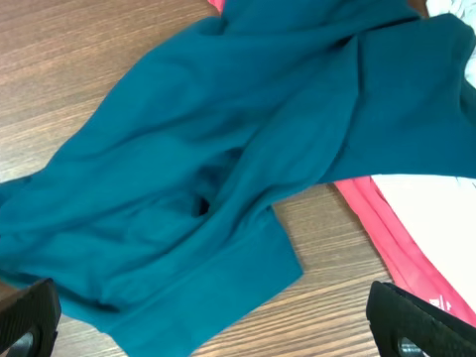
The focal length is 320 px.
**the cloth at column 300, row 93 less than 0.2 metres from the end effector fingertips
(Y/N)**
N

